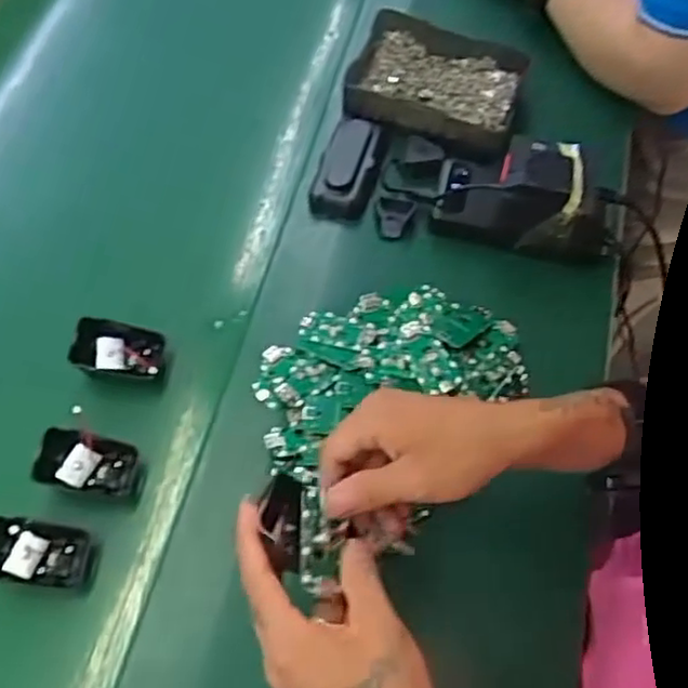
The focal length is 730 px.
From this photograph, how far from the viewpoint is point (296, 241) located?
66.2 cm

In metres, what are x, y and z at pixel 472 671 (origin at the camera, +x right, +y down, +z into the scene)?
(0.094, 0.240, 0.539)

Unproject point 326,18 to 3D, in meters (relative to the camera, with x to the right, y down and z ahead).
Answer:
(-0.033, -0.593, 1.336)

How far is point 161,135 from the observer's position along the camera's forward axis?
1.33m

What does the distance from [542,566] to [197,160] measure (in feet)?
3.63

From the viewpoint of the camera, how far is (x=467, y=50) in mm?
749

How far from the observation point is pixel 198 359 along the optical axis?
609 millimetres

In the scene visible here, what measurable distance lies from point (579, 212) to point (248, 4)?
858 mm

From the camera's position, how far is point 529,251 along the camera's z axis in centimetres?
66.3

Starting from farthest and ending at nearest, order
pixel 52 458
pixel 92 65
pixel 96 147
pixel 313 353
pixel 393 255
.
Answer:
pixel 96 147, pixel 92 65, pixel 393 255, pixel 313 353, pixel 52 458

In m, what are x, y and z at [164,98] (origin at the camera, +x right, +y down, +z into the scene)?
(-0.315, -0.431, 1.289)

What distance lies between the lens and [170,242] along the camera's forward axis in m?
1.48

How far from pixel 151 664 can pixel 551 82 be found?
2.107ft

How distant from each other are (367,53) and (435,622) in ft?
1.72

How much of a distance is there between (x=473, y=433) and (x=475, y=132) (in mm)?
369

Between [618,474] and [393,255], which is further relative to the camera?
[393,255]

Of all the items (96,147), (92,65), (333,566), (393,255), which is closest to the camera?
(333,566)

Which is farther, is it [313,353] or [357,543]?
[313,353]

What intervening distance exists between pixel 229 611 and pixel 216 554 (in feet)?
0.13

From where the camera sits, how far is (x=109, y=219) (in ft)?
4.43

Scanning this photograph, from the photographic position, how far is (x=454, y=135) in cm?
70.1

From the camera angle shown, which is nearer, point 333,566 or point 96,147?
point 333,566

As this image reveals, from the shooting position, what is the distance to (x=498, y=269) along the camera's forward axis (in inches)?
26.83
